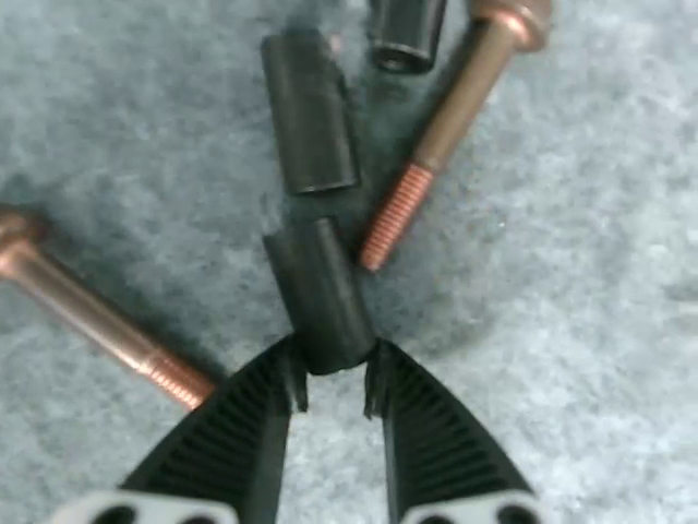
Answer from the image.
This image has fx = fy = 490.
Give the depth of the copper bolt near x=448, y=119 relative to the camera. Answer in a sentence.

Measured from the camera, the copper bolt near x=448, y=119 is 0.112 meters away.

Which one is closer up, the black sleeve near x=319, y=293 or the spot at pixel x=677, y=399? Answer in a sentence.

Between the black sleeve near x=319, y=293 and the spot at pixel x=677, y=399, the one that comes first in depth is the black sleeve near x=319, y=293.

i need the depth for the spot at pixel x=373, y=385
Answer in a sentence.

The camera sees the spot at pixel x=373, y=385 at a depth of 0.111 meters.

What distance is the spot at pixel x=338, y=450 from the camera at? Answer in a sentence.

The camera sees the spot at pixel x=338, y=450 at a depth of 0.125 meters.

